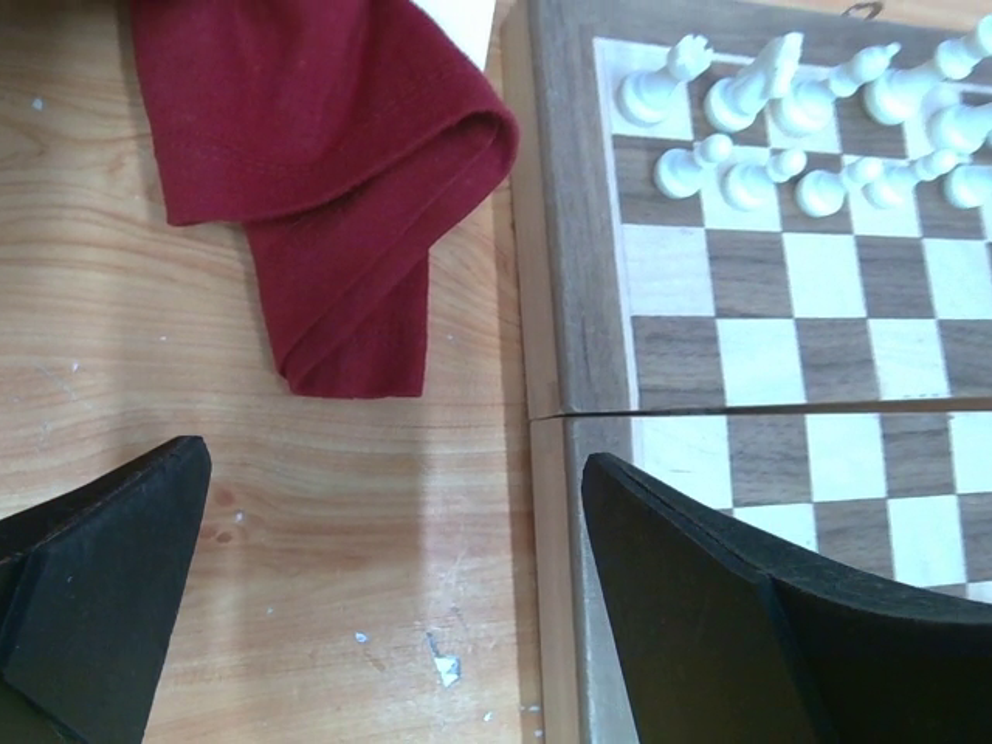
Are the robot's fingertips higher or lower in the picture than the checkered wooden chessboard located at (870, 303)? lower
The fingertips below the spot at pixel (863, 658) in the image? no
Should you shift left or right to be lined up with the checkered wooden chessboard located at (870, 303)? right
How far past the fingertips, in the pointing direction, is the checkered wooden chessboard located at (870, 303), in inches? 3.4
